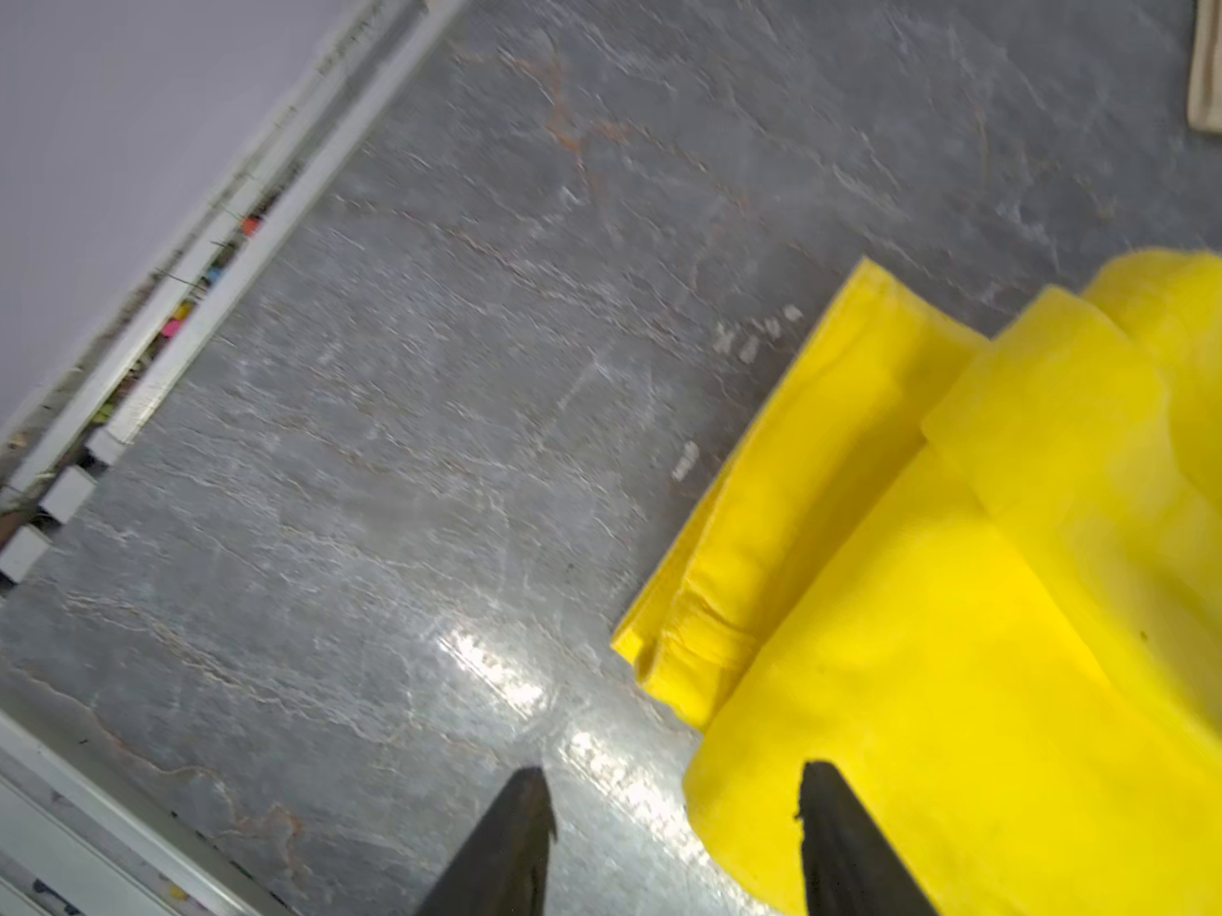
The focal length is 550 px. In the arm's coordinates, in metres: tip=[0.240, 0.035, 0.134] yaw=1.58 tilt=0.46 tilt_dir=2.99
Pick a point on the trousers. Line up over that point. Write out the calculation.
Trousers: at (1059, 683)
Going straight down, the gripper lands at: (635, 622)
Offset right in the image ≈ 0.119 m
Offset up in the image ≈ -0.004 m
Image right, in the arm's axes = (cos(yaw), sin(yaw)) = (cos(1.58), sin(1.58)) = (-0.009, 1.000)
Image up, in the arm's axes = (-sin(yaw), cos(yaw)) = (-1.000, -0.009)
Move = offset right * image right + offset up * image up = 0.119 * (-0.009, 1.000) + (-0.004) * (-1.000, -0.009) = (0.003, 0.119) m
Target = tip + move = (0.240, 0.035) + (0.003, 0.119) = (0.243, 0.154) m
Length of the move = sqrt(0.003^2 + 0.119^2) = 0.119 m
Lined up to begin with (within 0.02 m)? 0.119 >= 0.02, so no
